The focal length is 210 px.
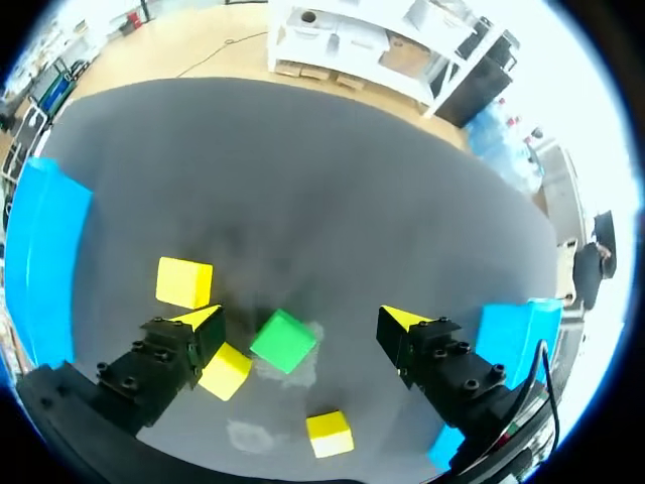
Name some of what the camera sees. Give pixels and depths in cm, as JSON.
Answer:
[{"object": "yellow cube", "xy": [225, 370], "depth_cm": 10.6}, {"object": "green cube", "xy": [284, 341], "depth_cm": 11.5}, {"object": "bench", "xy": [303, 183], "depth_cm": 16.5}]

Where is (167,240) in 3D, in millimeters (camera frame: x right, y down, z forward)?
(-114, 4, 144)

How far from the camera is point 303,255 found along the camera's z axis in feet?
0.51

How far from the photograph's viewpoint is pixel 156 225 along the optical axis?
14.5 cm

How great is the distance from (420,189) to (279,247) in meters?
0.14

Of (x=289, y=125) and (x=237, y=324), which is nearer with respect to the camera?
(x=237, y=324)

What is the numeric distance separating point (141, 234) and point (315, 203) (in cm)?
15.2

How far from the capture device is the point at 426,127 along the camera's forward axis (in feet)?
3.68

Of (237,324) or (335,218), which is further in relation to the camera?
(335,218)

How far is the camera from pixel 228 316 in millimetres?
140

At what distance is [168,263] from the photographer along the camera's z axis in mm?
115

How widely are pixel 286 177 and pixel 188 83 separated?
186 millimetres

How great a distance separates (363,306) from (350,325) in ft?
0.06

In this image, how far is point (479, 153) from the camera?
1077mm

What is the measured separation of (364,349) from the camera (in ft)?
0.48

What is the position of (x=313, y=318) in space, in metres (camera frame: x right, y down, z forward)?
(0.003, 0.060, 0.147)

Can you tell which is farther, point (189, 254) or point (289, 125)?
point (289, 125)

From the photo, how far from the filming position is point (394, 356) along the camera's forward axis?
8.6 centimetres
